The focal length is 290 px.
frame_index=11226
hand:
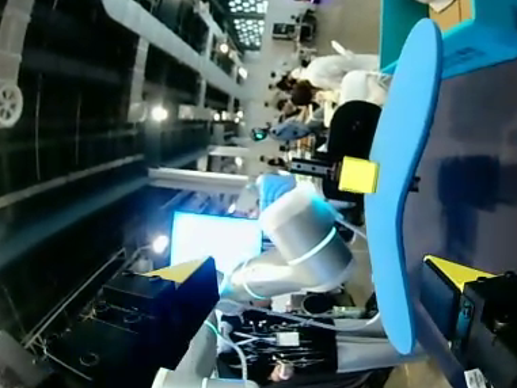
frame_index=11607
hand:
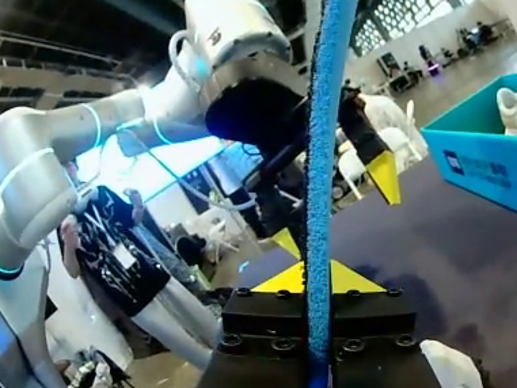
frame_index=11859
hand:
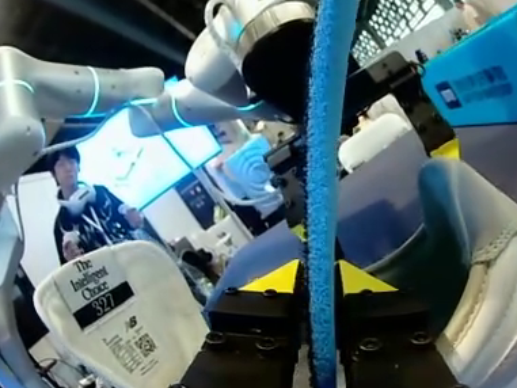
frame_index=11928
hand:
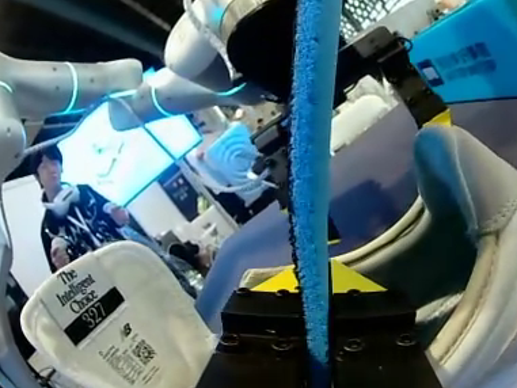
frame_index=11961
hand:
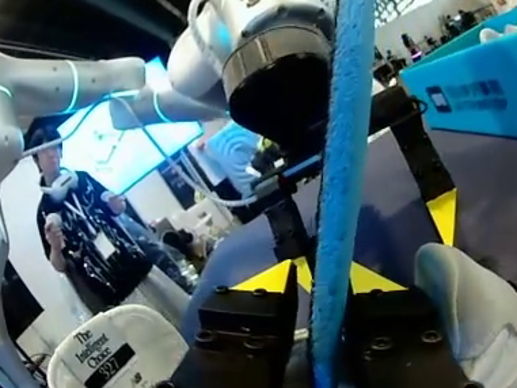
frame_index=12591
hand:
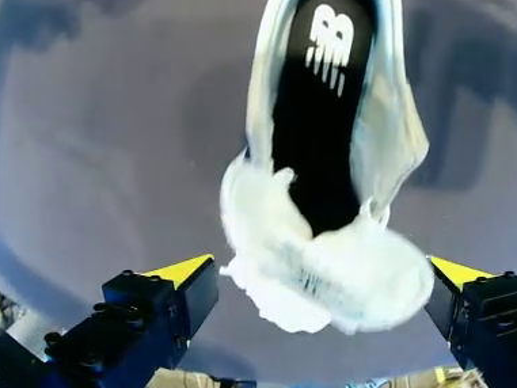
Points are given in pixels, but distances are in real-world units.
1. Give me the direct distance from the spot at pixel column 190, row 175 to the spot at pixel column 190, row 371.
Roughly 0.3 metres.
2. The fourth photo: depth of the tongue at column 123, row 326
0.1 metres or so.
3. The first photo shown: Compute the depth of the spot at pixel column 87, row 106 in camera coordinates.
About 4.7 metres from the camera.
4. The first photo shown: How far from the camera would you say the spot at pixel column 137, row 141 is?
Roughly 6.4 metres from the viewpoint.
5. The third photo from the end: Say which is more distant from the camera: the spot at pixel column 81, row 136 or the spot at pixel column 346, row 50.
The spot at pixel column 81, row 136 is further away.
